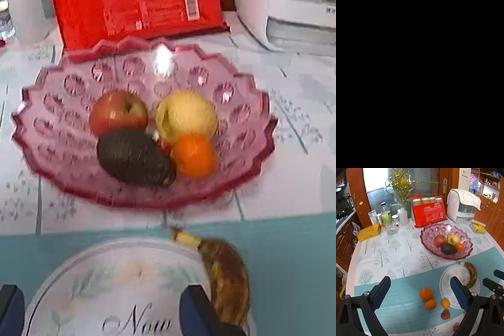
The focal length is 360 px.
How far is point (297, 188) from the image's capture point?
15.29 inches

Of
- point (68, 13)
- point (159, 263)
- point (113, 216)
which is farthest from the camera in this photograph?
point (68, 13)

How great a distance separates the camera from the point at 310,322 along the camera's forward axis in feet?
0.940

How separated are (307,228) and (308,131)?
15.8cm

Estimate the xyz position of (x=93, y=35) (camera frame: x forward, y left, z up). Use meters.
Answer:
(0.512, 0.108, 0.208)

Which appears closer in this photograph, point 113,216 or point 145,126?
point 113,216

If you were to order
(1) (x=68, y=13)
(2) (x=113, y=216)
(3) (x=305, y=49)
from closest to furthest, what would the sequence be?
(2) (x=113, y=216) < (1) (x=68, y=13) < (3) (x=305, y=49)

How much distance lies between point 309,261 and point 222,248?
101 millimetres

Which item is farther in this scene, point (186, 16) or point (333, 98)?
point (186, 16)

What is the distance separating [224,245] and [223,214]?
0.181ft

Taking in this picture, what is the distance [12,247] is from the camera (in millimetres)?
316

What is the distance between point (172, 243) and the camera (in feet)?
1.092

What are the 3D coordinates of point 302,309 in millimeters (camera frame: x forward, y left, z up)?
(295, -131, -127)

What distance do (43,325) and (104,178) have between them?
0.523 ft

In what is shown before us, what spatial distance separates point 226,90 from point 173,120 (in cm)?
10.0

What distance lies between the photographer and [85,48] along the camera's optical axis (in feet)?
1.707

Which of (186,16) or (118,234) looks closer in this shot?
(118,234)

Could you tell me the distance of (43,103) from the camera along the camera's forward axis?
1.251ft

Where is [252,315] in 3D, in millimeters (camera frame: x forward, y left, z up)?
(290, -80, -128)

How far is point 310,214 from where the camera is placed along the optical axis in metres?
0.365

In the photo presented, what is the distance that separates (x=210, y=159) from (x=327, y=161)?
0.186m

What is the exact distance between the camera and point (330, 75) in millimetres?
561

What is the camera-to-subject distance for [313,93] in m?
0.517
